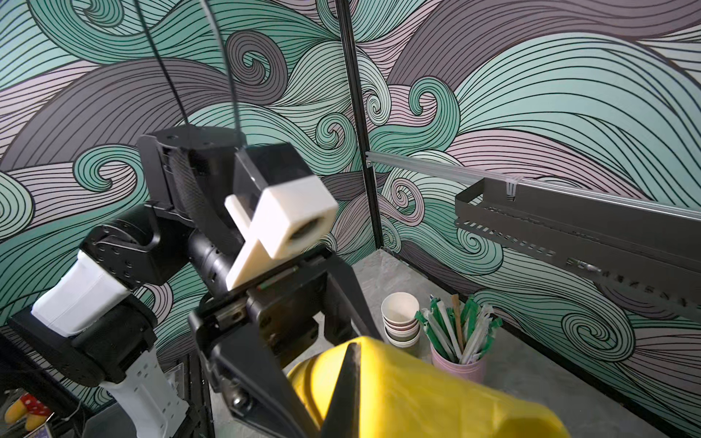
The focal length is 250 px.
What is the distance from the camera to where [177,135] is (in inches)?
6.92

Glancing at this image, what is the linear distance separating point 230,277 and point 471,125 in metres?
0.60

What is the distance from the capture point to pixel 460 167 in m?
0.63

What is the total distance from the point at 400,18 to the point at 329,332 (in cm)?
71.7

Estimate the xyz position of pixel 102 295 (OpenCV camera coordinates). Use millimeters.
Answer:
(-263, 77, 251)

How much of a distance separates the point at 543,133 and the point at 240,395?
1.922 feet

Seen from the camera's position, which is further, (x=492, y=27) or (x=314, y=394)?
(x=492, y=27)

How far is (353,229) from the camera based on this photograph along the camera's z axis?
1.03m

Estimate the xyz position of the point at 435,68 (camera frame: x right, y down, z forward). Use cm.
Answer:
(18.3, -33.5, 60.3)

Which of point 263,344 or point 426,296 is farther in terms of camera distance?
point 426,296

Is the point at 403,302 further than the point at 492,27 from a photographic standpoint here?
Yes

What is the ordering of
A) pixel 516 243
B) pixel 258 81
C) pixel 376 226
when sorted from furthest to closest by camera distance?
pixel 376 226 → pixel 258 81 → pixel 516 243

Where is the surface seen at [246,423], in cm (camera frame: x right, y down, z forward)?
(-6.6, 11.3, 14.3)

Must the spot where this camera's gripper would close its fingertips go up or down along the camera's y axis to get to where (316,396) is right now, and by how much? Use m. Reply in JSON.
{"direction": "down", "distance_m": 0.033}

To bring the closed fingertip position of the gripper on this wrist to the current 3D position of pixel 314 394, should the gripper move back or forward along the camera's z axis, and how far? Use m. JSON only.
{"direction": "forward", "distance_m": 0.028}

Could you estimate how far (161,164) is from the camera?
17.7 centimetres

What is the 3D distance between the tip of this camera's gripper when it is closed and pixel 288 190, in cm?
7.0

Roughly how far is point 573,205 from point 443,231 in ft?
1.23

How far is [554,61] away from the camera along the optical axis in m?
0.42

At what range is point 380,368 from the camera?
0.253 feet

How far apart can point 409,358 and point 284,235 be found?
6.8 cm

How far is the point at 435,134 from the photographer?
0.68 meters

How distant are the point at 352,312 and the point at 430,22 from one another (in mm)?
649

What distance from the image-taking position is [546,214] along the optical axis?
48.3 cm

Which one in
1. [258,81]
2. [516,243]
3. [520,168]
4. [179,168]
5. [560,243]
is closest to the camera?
[179,168]

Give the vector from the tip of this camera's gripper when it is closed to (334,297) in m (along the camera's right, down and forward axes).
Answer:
(-0.017, 0.005, 0.083)

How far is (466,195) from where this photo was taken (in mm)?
535
